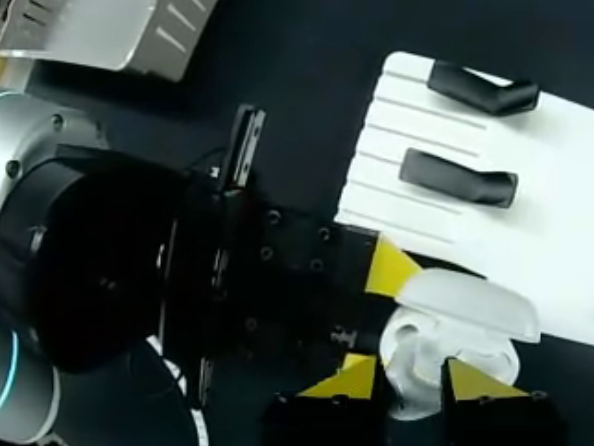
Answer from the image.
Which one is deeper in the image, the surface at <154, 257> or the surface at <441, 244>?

the surface at <441, 244>

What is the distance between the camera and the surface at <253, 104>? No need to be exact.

30 cm

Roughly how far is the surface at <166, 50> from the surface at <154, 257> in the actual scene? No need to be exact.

21 cm

